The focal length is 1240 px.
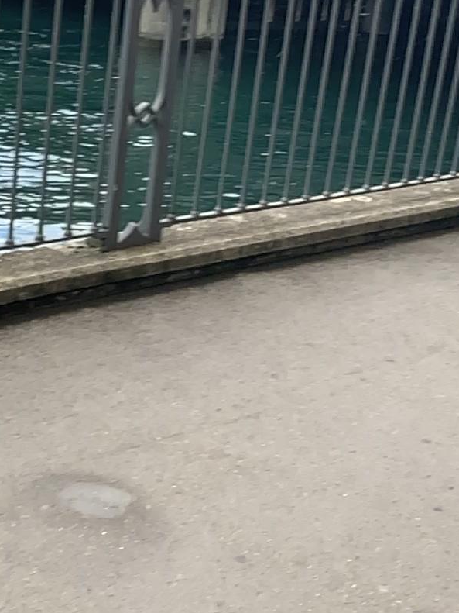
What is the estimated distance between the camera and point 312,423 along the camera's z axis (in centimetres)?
340

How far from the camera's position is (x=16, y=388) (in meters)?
3.33

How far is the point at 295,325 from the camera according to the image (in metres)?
4.10

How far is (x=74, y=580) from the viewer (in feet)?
8.17

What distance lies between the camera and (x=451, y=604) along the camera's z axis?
103 inches

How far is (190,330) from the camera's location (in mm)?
3932

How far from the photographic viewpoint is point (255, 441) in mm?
3245

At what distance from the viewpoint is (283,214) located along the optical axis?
4.86m

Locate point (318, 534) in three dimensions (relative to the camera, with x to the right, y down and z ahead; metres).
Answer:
(0.20, 0.51, 2.83)

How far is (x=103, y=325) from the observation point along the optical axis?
3.89 m
